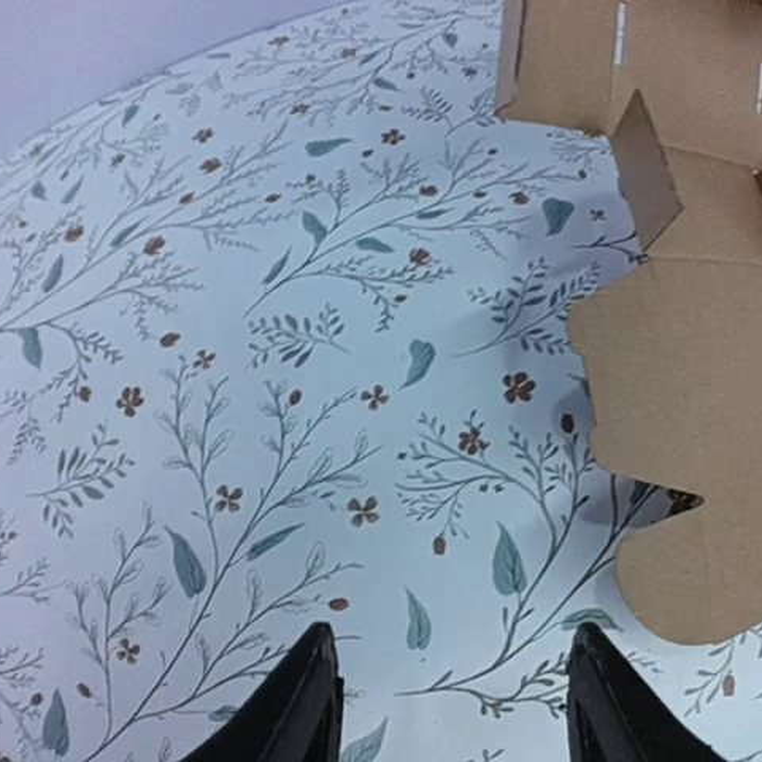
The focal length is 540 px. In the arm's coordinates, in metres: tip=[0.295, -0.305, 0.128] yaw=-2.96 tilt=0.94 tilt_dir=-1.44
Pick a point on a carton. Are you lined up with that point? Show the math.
Carton: at (731, 110)
Spot straight below the gripper: (435, 649)
Offset right in the image ≈ 0.150 m
Offset up in the image ≈ 0.240 m
Image right, in the arm's axes = (cos(yaw), sin(yaw)) = (cos(-2.96), sin(-2.96)) = (-0.984, -0.181)
Image up, in the arm's axes = (-sin(yaw), cos(yaw)) = (0.181, -0.984)
Move = offset right * image right + offset up * image up = 0.150 * (-0.984, -0.181) + 0.240 * (0.181, -0.984) = (-0.104, -0.263) m
New position = tip + move = (0.295, -0.305) + (-0.104, -0.263) = (0.191, -0.568) m
Length of the move = sqrt((-0.104)^2 + (-0.263)^2) = 0.283 m
Lined up (within 0.02 m)? 0.283 >= 0.02, so no
